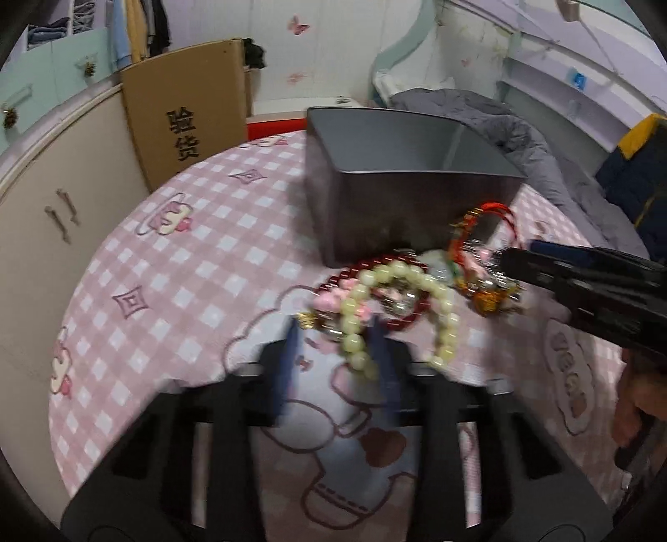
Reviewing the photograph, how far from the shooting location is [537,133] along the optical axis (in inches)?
28.38

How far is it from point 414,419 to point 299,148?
0.256m

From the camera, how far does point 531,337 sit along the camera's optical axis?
133mm

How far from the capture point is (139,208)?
0.178 m

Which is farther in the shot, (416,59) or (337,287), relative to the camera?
(416,59)

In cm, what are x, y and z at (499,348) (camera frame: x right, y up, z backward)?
(10.1, -5.6, -12.8)

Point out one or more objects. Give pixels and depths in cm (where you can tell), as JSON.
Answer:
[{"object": "dark red bead bracelet", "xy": [400, 323]}, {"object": "open grey box", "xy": [400, 196], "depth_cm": 12.5}, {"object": "desk", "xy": [175, 267], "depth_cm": 14.5}, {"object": "pale green bead bracelet", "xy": [355, 336]}]

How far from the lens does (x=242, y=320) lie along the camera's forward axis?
0.129 meters

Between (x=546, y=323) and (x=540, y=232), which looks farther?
(x=540, y=232)

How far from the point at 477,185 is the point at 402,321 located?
0.090m

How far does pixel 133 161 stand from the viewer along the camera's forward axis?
71.8 centimetres

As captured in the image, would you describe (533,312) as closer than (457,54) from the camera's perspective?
Yes

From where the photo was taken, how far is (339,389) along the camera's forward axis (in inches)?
4.38

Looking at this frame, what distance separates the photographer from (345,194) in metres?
0.116

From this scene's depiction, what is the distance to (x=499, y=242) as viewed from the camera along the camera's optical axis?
0.190 metres

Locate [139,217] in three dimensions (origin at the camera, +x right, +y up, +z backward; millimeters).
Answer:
(-168, 35, -171)

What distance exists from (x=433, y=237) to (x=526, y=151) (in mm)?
981

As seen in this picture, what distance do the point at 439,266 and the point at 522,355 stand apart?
8.5 cm
